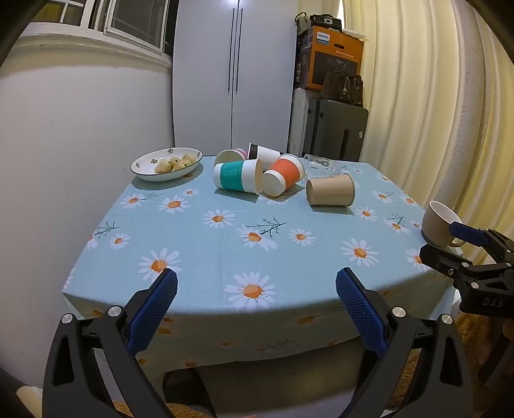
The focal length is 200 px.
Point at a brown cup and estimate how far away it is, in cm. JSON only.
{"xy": [336, 190], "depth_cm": 36.0}
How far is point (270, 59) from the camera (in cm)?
123.0
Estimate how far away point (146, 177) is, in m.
0.410
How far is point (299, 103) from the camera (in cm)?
140.0
